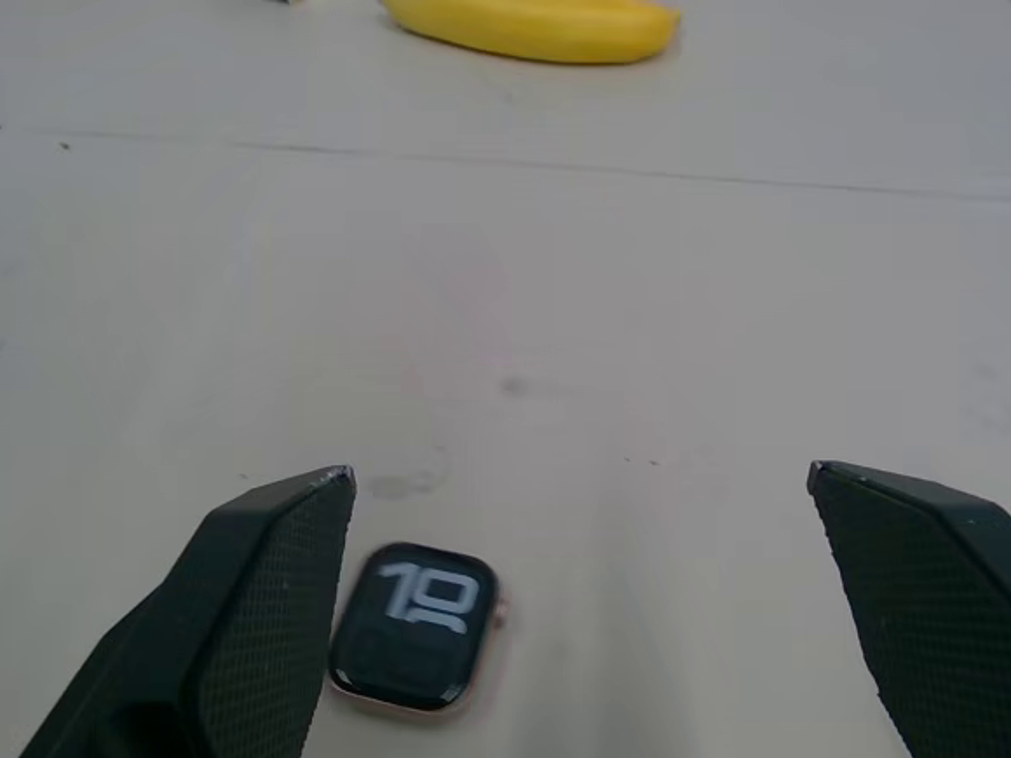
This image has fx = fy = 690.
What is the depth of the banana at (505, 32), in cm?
40.6
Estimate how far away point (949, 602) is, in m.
0.071
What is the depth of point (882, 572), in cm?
8.4
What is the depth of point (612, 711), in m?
0.150
